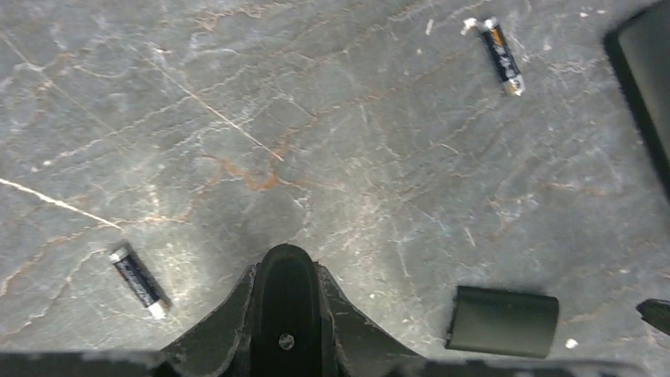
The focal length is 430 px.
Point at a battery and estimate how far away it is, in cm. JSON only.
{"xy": [487, 27], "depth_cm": 21.6}
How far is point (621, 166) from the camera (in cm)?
24.9
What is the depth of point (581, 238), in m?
0.25
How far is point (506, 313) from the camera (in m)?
0.25
